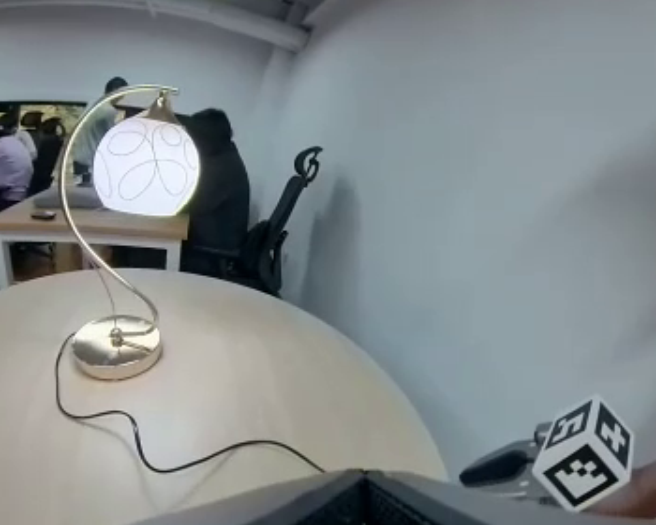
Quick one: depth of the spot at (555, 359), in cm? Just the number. 49.8
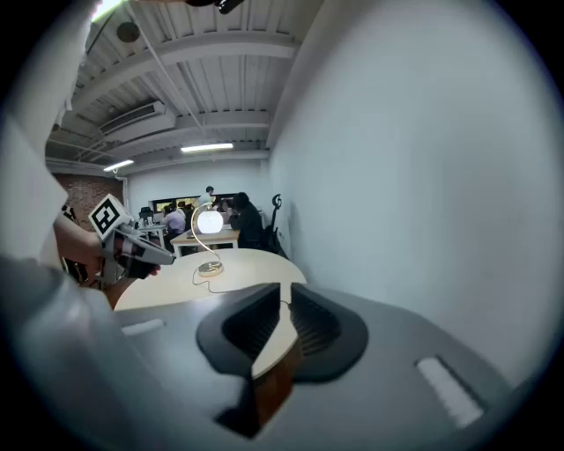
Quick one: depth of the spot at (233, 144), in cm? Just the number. 348.7
